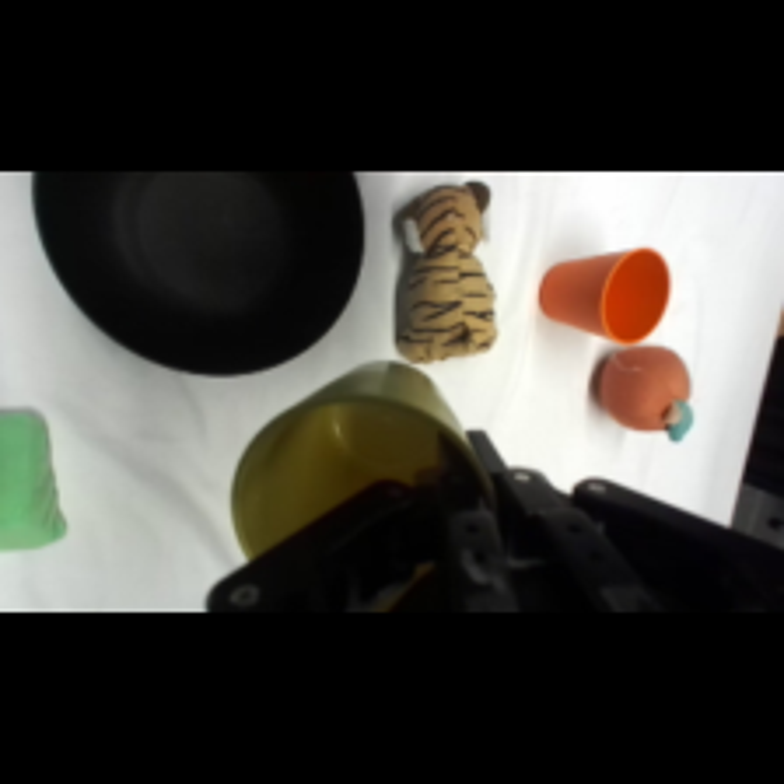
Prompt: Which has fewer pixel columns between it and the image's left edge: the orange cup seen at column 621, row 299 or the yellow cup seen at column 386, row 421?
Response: the yellow cup

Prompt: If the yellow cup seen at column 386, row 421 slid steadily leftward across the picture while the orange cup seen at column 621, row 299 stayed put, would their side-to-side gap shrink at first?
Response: no

